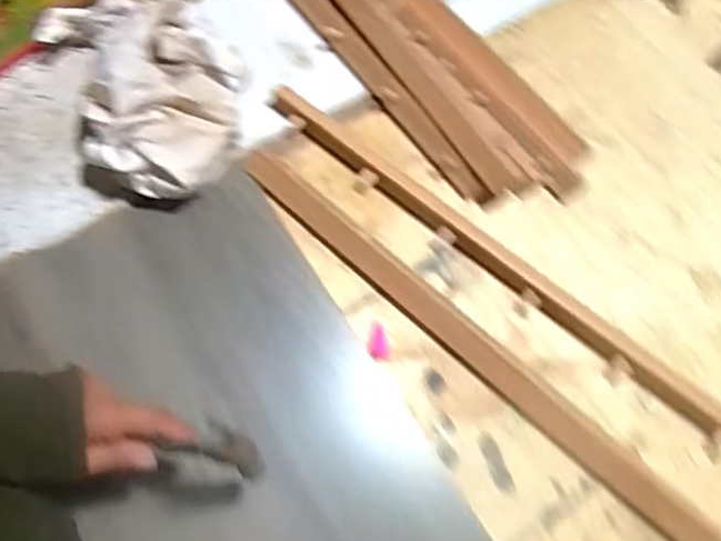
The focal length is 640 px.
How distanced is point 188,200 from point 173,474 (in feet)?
0.833

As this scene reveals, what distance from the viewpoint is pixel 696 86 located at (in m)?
0.751

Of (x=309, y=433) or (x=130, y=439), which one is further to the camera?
(x=309, y=433)

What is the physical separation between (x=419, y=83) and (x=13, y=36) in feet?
1.366

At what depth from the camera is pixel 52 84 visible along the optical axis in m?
0.642

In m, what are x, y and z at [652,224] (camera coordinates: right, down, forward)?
(0.283, -0.046, 0.675)

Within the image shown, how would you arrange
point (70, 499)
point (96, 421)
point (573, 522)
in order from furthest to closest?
point (573, 522) → point (70, 499) → point (96, 421)

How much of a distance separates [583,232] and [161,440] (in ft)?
1.485

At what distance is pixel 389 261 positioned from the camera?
62.2 centimetres

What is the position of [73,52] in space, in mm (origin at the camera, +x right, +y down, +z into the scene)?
(-311, -237, 661)

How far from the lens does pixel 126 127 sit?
57.2cm

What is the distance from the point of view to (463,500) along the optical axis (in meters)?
0.558

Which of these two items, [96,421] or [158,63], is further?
[158,63]

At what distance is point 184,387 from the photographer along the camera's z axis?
55.4 centimetres

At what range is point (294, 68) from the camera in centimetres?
69.5

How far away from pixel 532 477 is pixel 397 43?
0.446 metres

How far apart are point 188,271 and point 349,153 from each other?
0.202 m

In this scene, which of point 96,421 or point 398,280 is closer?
point 96,421

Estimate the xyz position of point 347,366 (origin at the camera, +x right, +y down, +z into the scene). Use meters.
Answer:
(-0.014, 0.085, 0.582)

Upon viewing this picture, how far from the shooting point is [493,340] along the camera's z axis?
23.83 inches

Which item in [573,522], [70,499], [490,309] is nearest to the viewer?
[70,499]

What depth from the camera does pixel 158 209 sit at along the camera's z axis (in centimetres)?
61.2

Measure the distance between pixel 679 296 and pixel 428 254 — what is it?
0.786 ft
